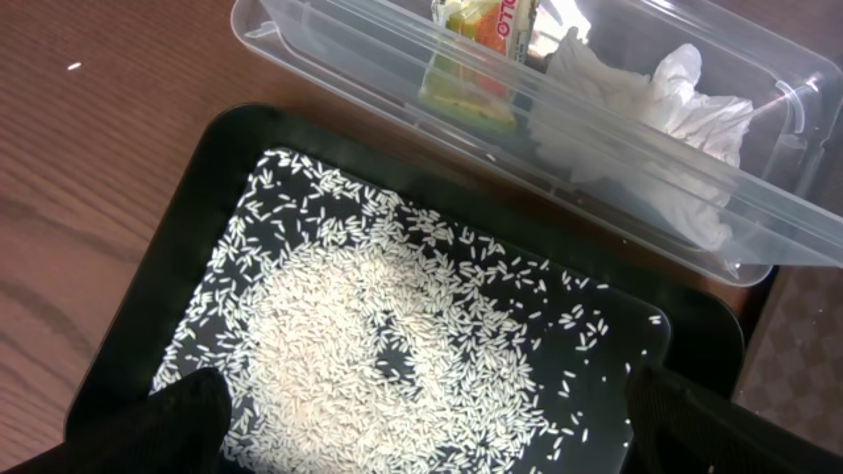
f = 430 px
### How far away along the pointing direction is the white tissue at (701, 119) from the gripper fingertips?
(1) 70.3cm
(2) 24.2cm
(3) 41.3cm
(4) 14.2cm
4

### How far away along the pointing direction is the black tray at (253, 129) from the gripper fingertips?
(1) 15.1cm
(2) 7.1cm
1

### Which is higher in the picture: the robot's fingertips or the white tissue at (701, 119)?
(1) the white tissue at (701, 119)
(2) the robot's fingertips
1

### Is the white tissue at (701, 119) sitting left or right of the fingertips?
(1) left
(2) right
2

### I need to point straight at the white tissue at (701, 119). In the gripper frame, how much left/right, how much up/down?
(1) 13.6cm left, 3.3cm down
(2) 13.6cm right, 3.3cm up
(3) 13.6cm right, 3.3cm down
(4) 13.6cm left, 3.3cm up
2

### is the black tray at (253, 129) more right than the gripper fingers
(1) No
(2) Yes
1

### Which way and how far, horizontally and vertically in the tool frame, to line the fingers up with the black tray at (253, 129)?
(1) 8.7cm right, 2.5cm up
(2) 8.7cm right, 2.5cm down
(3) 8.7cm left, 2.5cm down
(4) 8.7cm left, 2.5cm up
4

